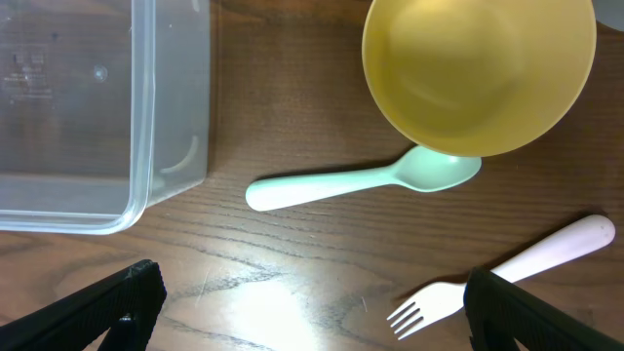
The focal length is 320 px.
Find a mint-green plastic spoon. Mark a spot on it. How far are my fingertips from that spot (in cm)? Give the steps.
Where the fingertips would meet: at (308, 290), depth ≈ 9.5 cm
Mint-green plastic spoon: at (427, 171), depth ≈ 21.2 cm
Ahead = object depth - fingertip depth = 21.2 - 9.5 = 11.7 cm
Right of the fingertips ≈ 8.0 cm
Down from the fingertips ≈ -3.7 cm
Total distance = √(ahead² + right² + down²) = √(11.7² + 8.0² + (-3.7)²) = 14.6 cm
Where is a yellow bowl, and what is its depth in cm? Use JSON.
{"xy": [478, 63], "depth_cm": 20.9}
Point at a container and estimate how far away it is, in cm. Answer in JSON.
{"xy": [104, 58], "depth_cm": 23.5}
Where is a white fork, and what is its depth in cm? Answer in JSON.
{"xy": [436, 301], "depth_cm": 22.2}
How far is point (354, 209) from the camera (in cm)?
22.7
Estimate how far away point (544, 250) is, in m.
0.212
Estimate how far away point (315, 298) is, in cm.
23.5
